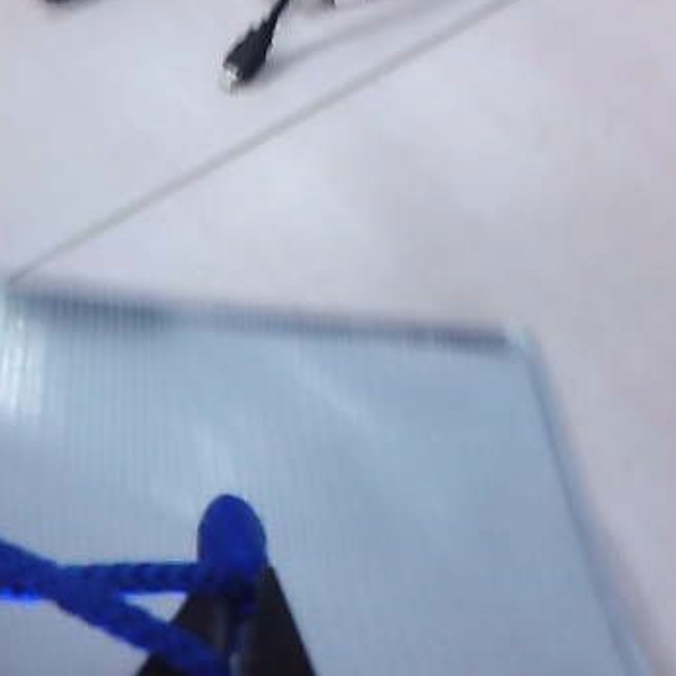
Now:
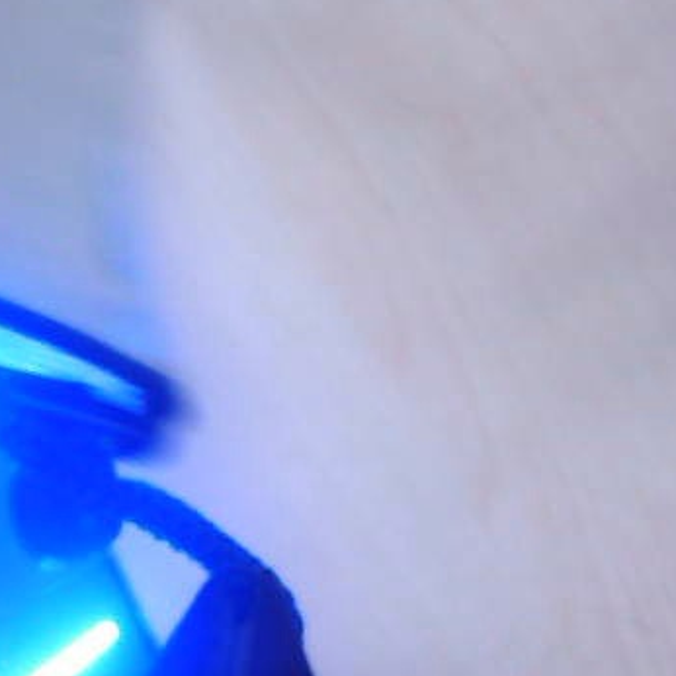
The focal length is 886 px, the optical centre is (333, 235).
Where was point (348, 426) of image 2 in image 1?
out of view
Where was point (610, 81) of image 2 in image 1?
out of view
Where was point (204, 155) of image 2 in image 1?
out of view
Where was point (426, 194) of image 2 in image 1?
out of view
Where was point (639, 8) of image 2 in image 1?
out of view
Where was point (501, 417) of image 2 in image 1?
out of view
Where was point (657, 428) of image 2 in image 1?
out of view
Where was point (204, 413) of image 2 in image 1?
out of view
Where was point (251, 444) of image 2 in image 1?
out of view
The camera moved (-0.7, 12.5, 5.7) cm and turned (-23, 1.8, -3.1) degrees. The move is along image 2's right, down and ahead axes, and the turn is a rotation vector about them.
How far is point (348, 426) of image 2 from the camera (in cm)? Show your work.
Match in image 1: out of view, so can't triangulate
Depth by eye: about 26.7 cm
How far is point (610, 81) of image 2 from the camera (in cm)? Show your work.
Match in image 1: out of view, so can't triangulate
Depth by eye: about 28.2 cm
